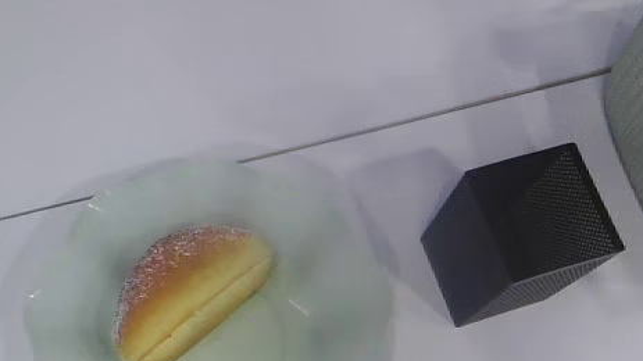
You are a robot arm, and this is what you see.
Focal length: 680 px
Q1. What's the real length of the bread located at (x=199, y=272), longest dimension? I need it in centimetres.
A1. around 10.7 centimetres

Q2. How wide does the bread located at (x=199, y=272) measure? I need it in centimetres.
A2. Close to 6.2 centimetres.

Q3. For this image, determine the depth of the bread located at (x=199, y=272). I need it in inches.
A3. 16.3 inches.

